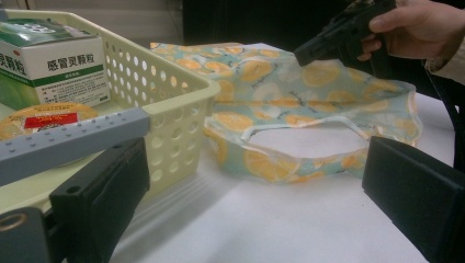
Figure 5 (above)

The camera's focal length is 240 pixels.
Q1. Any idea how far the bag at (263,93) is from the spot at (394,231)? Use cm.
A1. About 22.2 centimetres

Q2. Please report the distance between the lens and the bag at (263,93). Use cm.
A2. About 34.5 centimetres

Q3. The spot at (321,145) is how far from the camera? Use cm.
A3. About 28.0 centimetres

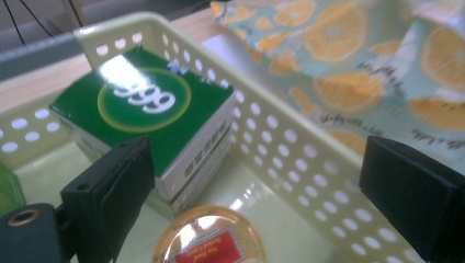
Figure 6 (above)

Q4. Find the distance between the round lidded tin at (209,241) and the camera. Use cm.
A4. About 14.8 centimetres

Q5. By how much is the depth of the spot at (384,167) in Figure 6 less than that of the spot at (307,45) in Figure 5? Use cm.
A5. 22.6 centimetres

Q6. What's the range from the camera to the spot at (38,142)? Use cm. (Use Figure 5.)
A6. About 9.2 centimetres

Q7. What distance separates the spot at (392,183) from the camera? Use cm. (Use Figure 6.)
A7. About 7.8 centimetres

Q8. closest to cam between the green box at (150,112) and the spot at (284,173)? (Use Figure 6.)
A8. The green box at (150,112)

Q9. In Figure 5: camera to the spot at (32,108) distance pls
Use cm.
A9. About 21.2 centimetres

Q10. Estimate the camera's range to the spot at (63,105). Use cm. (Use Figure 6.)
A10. About 13.7 centimetres

